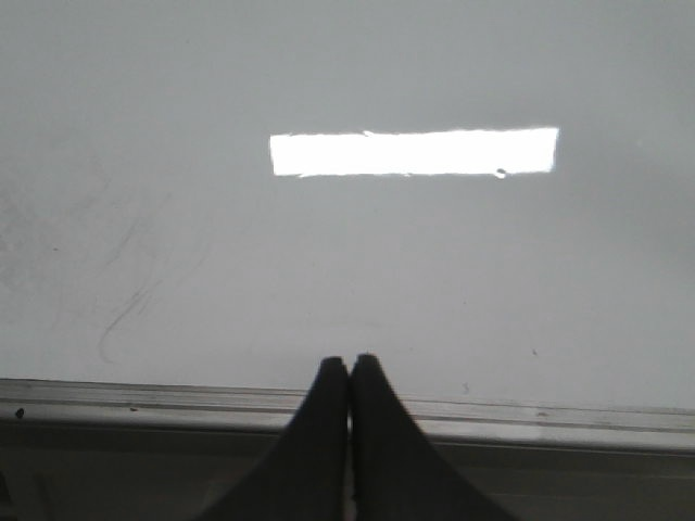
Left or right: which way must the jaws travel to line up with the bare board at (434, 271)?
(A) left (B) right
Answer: B
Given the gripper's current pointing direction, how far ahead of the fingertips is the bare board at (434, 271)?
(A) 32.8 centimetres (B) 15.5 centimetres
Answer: B
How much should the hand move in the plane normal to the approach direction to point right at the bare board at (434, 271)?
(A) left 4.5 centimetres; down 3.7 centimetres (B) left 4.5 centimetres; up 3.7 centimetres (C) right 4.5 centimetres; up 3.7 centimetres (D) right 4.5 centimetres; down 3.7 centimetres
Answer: D
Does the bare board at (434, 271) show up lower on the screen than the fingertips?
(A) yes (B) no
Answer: B
